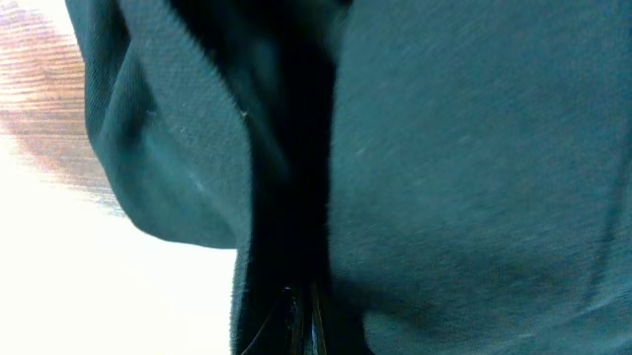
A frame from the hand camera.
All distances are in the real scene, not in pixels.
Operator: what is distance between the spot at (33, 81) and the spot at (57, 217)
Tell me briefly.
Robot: About 12.0 cm.
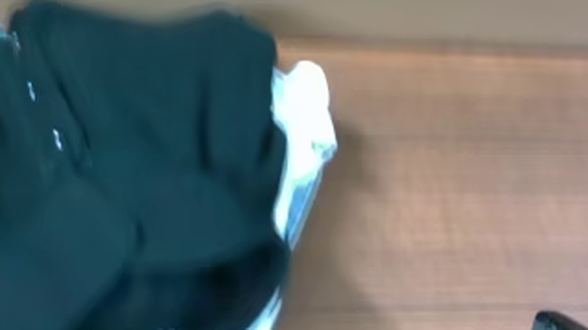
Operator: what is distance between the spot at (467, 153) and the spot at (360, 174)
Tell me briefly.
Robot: About 9.0 cm.
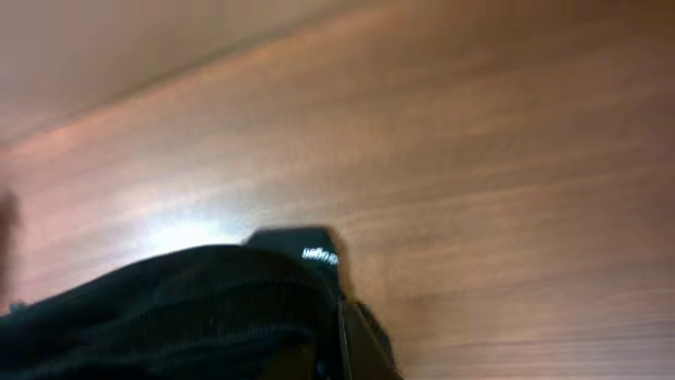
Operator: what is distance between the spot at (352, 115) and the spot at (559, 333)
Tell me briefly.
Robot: About 29.3 cm.
